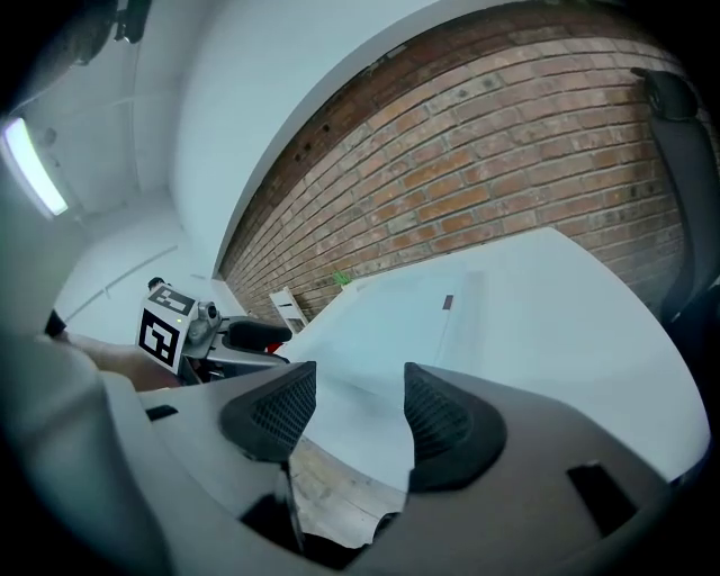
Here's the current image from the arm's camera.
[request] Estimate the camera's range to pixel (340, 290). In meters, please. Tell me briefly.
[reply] The z-distance from the camera to pixel (340, 290) is 0.918m.
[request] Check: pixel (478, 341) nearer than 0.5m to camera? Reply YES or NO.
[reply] YES
